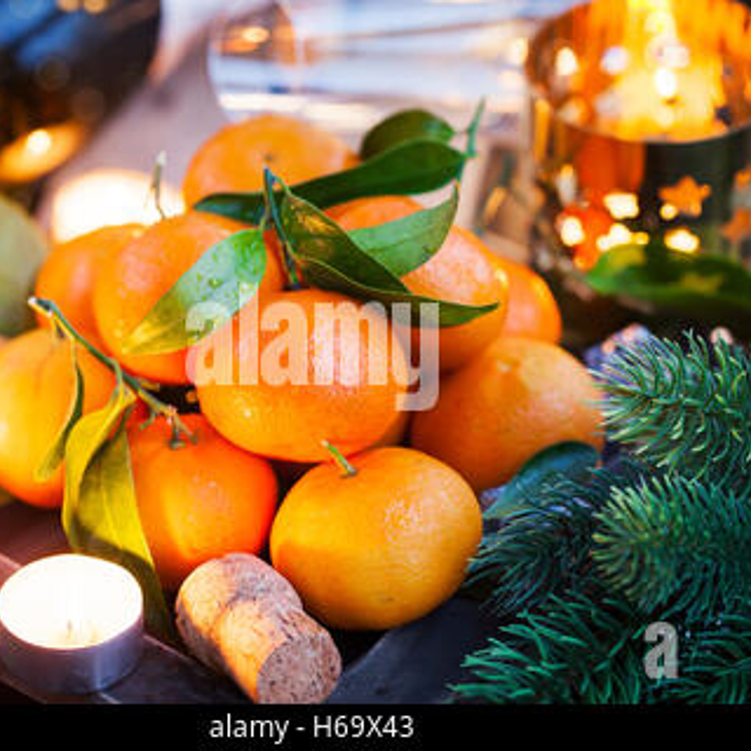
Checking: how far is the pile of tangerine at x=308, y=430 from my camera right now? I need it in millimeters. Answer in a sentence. The estimated depth of the pile of tangerine at x=308, y=430 from the camera is 463 mm.
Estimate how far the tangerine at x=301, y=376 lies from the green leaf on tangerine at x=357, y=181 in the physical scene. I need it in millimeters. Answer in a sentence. The green leaf on tangerine at x=357, y=181 and the tangerine at x=301, y=376 are 83 mm apart.
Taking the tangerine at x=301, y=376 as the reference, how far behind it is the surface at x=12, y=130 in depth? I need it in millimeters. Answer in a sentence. The surface at x=12, y=130 is farther from the camera than the tangerine at x=301, y=376 by 274 mm.
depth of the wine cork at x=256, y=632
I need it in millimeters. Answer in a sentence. Seen from the camera, the wine cork at x=256, y=632 lies at a depth of 444 mm.
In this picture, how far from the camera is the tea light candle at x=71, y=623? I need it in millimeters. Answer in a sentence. From where the picture was taken, the tea light candle at x=71, y=623 is about 468 mm away.
